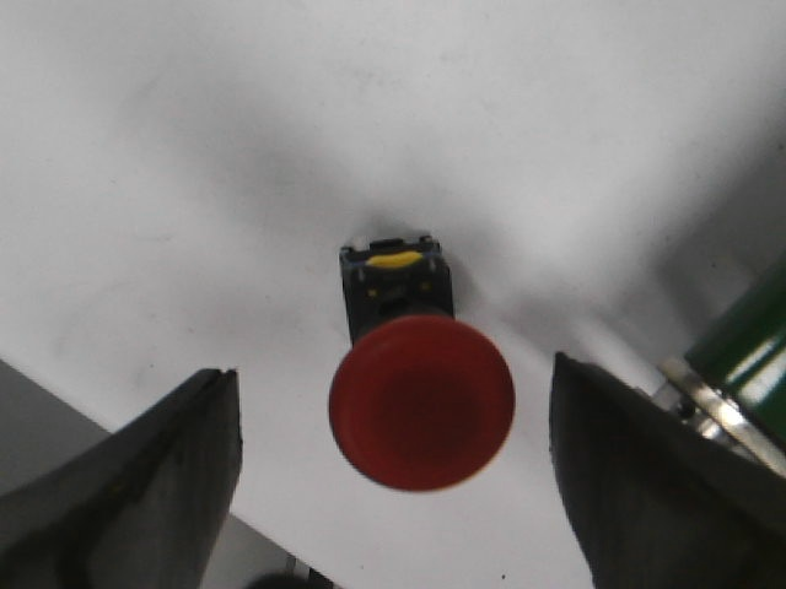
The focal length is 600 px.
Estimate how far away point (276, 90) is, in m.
0.17
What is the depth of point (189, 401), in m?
0.10
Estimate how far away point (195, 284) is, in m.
0.19
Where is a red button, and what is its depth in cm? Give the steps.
Pixel: (421, 392)
Endpoints: (329, 403), (513, 403)
Size in pixels = 513 - 329 = 184 px
True size ≈ 3.8 cm
Distance from the camera = focal length * true size / size in pixels = 600 * 3.8 / 184 = 12.4 cm
